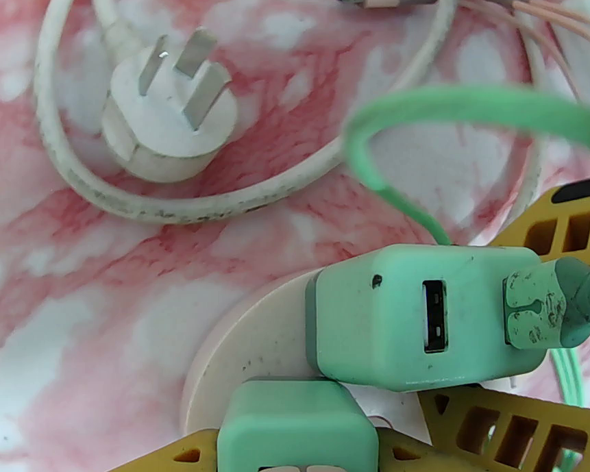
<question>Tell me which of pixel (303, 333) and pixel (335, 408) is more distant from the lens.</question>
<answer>pixel (303, 333)</answer>
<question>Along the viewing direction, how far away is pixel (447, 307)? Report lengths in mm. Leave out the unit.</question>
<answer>76</answer>
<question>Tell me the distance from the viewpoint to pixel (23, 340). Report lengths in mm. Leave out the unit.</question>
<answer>121</answer>
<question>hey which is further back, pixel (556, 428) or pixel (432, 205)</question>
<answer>pixel (432, 205)</answer>
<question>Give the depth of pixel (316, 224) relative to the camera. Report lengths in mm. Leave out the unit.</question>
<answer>147</answer>
